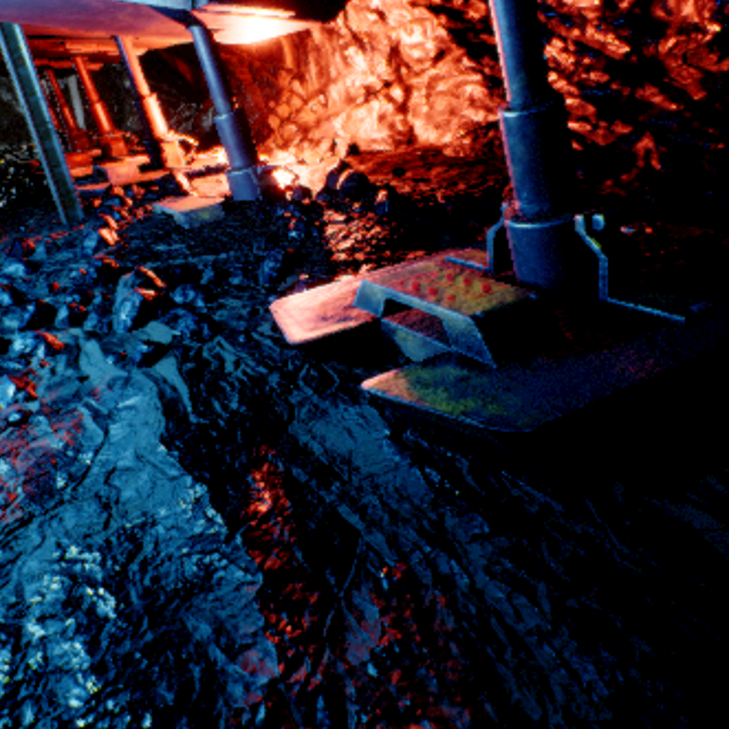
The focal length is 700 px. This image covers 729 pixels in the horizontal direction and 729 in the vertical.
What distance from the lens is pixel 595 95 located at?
508cm

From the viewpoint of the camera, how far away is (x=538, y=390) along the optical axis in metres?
2.32

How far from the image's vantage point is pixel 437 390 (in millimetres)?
2386

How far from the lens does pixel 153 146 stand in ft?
24.9

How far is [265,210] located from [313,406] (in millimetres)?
2838

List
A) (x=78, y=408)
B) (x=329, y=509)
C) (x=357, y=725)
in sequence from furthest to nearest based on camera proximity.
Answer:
(x=78, y=408)
(x=329, y=509)
(x=357, y=725)

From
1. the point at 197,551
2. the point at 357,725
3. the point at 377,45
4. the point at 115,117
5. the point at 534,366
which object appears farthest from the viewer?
the point at 115,117

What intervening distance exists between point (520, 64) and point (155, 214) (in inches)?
150

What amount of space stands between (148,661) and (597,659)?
38.5 inches

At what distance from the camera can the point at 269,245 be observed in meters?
4.55

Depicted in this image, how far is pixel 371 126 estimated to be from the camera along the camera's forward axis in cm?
766

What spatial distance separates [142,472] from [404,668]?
1.20 meters

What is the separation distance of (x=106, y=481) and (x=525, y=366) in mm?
1487

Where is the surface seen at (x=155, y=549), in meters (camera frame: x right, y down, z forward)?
(-0.61, 0.52, 2.05)

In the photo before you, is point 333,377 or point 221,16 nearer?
point 333,377

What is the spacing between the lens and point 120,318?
12.4ft

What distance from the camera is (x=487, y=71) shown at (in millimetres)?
6127

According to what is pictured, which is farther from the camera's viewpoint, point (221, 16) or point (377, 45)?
point (377, 45)

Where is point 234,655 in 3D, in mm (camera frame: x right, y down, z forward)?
(-308, 655, 1679)

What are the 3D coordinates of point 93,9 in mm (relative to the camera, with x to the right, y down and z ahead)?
(-1864, -2440, 4434)

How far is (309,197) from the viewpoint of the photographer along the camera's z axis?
17.9 feet

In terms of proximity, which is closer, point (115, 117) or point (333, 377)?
point (333, 377)

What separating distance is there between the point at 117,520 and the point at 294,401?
0.83 m
